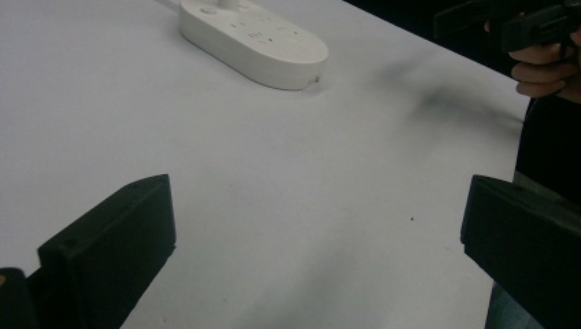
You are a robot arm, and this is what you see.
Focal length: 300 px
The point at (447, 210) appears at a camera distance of 23.1 centimeters.
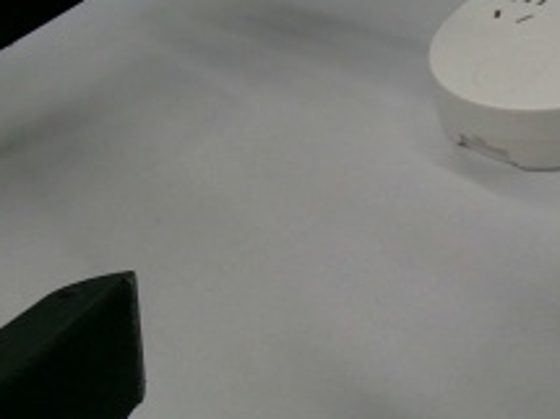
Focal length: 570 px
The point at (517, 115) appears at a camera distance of 19.8 centimeters.
